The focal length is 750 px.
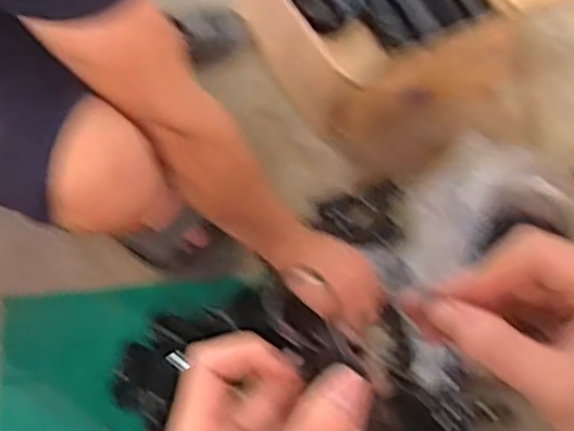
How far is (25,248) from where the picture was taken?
3.306 feet

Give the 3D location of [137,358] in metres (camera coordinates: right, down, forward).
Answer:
(-0.184, 0.175, 0.906)

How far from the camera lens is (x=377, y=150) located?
1.12 m

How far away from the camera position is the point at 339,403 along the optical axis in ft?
1.10

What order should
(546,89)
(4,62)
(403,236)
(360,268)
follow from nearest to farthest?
1. (4,62)
2. (360,268)
3. (403,236)
4. (546,89)

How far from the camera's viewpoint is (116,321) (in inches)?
37.40

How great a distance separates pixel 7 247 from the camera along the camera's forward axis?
1.01 meters

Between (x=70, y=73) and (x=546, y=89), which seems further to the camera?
(x=546, y=89)

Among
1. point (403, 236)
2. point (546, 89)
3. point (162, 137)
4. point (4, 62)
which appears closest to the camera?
point (4, 62)

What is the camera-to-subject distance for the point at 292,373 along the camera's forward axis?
36.0cm

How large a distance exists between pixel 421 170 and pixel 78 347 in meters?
0.55

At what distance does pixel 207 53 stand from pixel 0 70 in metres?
0.55

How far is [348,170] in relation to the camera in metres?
1.12

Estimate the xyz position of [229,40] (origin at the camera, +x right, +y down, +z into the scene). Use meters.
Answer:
(-0.097, -0.287, 1.235)

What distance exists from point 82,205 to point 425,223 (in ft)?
1.56

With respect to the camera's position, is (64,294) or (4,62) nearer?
(4,62)

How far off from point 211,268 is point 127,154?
35.7 centimetres

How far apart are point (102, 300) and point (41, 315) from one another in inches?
3.15

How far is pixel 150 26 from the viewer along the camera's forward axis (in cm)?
66.3

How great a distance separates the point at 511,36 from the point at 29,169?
78.3cm

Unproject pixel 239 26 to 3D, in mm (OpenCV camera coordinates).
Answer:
(-82, -314, 1252)

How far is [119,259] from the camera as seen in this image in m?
1.00
